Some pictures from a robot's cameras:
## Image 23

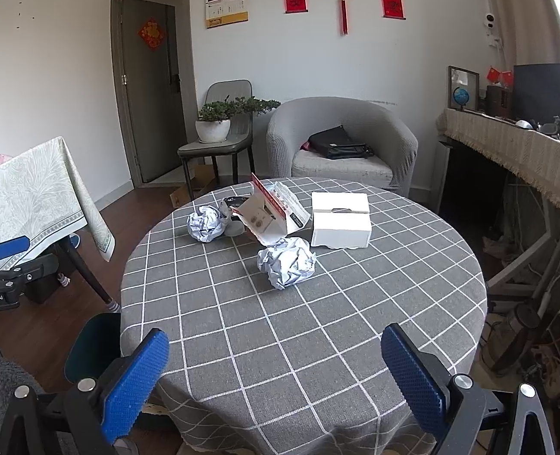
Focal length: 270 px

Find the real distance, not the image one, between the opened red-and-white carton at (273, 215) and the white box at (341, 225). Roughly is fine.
About 9 centimeters.
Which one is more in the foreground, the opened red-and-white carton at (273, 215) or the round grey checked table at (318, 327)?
The round grey checked table.
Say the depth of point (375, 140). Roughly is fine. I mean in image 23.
About 134 centimeters.
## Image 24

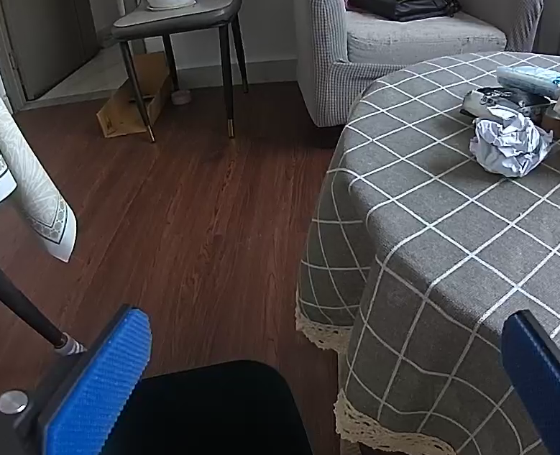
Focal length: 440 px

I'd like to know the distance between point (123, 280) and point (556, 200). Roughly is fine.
About 93 centimeters.
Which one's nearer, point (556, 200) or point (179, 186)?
Point (556, 200).
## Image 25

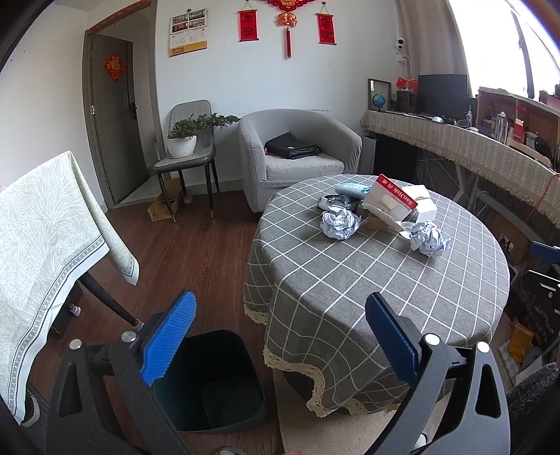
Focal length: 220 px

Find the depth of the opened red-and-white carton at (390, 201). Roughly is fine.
About 30 centimeters.
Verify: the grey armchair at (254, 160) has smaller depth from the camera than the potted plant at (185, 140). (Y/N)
Y.
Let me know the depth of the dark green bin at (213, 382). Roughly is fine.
About 54 centimeters.
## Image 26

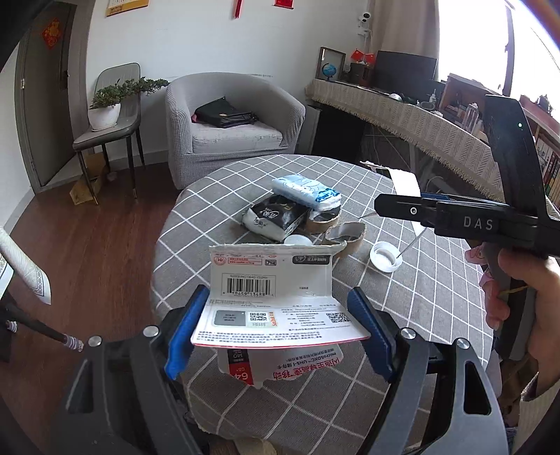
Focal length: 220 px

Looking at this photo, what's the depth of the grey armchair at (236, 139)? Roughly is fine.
About 96 centimeters.
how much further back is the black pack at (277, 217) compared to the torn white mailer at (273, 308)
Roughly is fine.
About 12 centimeters.
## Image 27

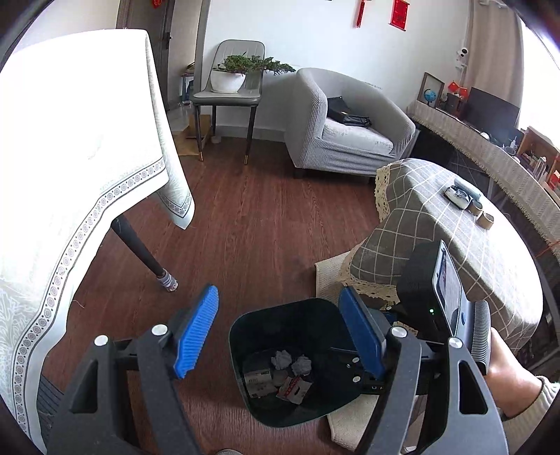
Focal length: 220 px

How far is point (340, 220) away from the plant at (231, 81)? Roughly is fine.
About 103 centimeters.
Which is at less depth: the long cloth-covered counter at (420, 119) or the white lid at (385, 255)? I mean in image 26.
The white lid.
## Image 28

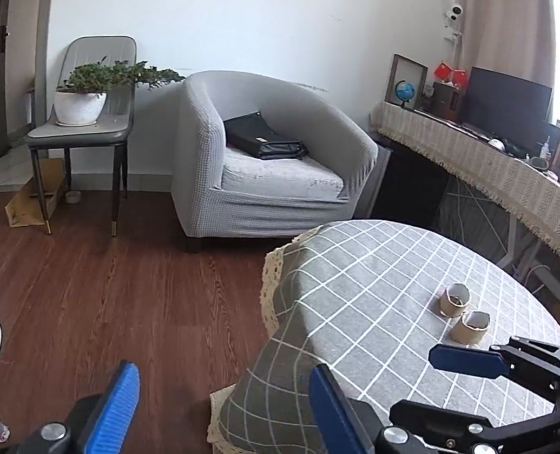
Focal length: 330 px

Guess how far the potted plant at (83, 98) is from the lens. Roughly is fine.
About 105 centimeters.
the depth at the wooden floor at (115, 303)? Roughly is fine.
About 91 centimeters.
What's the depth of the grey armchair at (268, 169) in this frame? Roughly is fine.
About 115 centimeters.
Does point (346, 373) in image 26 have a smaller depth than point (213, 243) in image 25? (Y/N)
Y.
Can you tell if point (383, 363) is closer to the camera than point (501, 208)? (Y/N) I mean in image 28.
Y.
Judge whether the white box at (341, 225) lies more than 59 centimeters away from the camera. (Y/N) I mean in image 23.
N.
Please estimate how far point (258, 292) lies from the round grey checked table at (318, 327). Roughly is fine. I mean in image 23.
About 7 centimeters.
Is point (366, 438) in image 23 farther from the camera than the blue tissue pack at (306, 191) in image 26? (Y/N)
N.
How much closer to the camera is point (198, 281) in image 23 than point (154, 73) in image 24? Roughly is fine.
143 centimeters.
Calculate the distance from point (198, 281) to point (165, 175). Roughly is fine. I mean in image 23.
About 259 centimeters.
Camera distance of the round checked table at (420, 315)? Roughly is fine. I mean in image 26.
About 18 centimeters.
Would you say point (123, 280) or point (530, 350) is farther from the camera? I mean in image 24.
Point (123, 280).
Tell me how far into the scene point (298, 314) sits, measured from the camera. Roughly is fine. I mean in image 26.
About 10 centimeters.
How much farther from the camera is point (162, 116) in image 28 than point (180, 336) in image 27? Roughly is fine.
141 centimeters.
